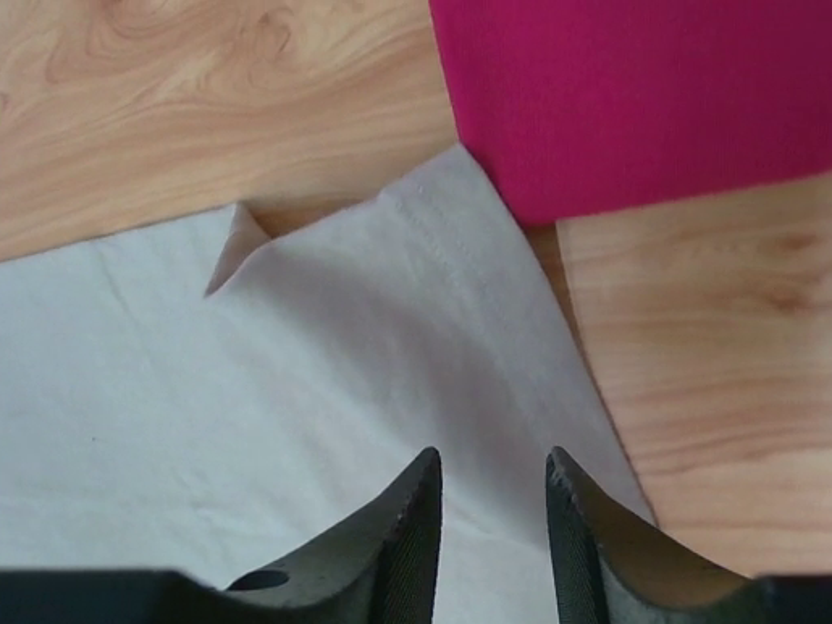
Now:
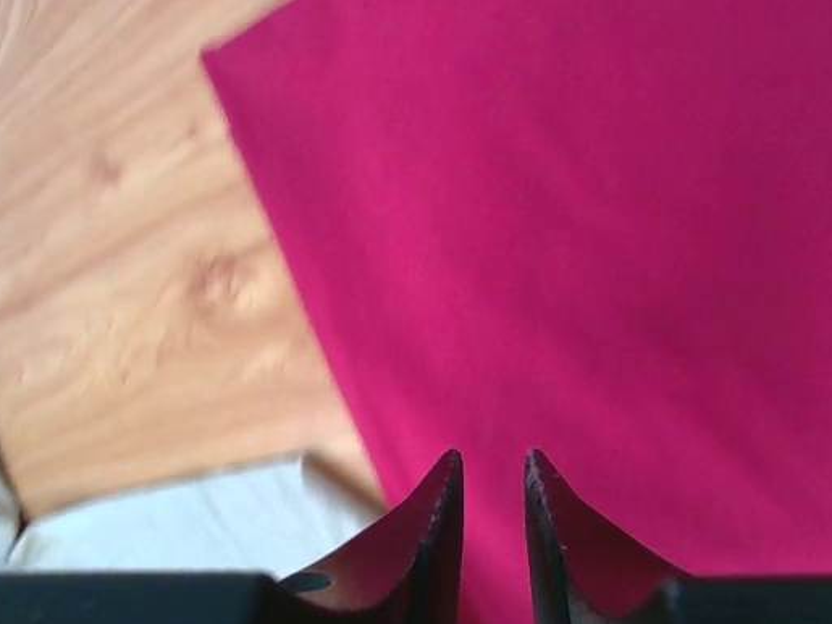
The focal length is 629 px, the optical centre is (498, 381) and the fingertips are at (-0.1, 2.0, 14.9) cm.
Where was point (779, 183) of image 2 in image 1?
out of view
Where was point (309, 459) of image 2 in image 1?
[246, 209]
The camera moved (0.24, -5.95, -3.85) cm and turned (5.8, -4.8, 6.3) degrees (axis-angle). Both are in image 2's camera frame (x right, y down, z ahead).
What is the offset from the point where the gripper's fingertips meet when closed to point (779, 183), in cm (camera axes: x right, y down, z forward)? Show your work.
In image 1: out of view, so can't triangulate
Depth by eye ≈ 14.8 cm
Right of the camera = (x - centre x) * depth / focal length = (779 - 498) * 14.8 / 629 = 6.6 cm
Down from the camera = (y - centre y) * depth / focal length = (183 - 381) * 14.8 / 629 = -4.7 cm
Offset = (right, down, depth) - fingertips = (6.6, -4.7, 14.8) - (-0.1, 2.0, 14.9) = (6.7, -6.7, -0.1) cm
Would the fingertips close on that exact spot? no
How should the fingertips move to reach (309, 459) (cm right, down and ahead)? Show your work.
In image 1: (246, 209)
Lens distortion: small
With the camera's turn undone = (246, 209) rotated by (-5.8, 4.8, -6.3) degrees = (297, 304)
Parallax in y = 304 - 459 = -155 px
Pixels from centre = 304 - 381 = -77 px
Depth = (focal length * move down - pixels from centre * move ahead) / parallax = (629 * (-5.95) - (-77) * (-3.85)) / (-155) = (-3742.55 - 296.45) / (-155) = -4039 / (-155) = 26.1 cm
Right of the camera = (x - centre x) * depth / focal length = (309 - 498) * 26.1 / 629 = -7.8 cm
Down from the camera = (y - centre y) * depth / focal length = (459 - 381) * 26.1 / 629 = 3.2 cm
Offset = (right, down, depth) - fingertips = (-7.8, 3.2, 26.1) - (-0.1, 2.0, 14.9) = (-7.7, 1.2, 11.2) cm
Would the fingertips close on that exact spot? no
